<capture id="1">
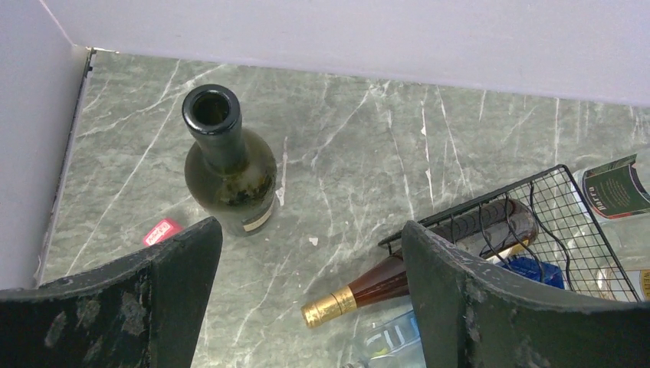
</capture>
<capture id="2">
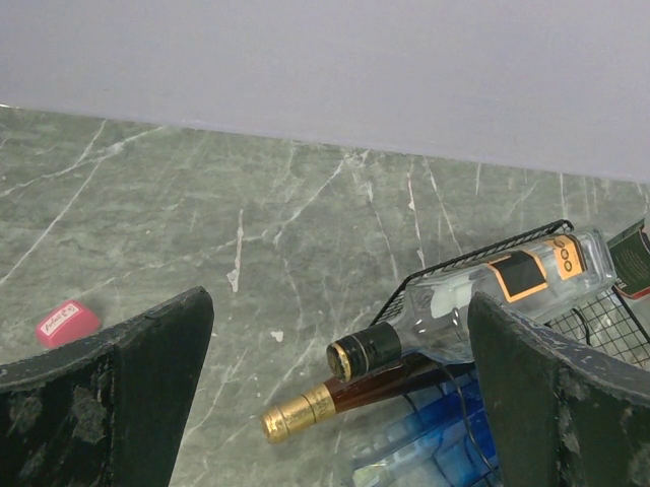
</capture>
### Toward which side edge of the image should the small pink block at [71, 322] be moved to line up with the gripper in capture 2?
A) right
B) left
A) right

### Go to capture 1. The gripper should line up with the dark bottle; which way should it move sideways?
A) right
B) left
B) left

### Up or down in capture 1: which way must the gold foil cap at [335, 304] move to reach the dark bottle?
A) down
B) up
B) up

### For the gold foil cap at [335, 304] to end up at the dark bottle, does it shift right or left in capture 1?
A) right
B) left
B) left

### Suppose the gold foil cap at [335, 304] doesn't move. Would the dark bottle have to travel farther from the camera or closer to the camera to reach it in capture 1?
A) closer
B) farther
B) farther

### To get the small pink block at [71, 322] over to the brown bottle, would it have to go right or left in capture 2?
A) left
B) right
B) right

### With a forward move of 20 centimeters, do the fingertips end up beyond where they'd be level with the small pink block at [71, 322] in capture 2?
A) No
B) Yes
B) Yes

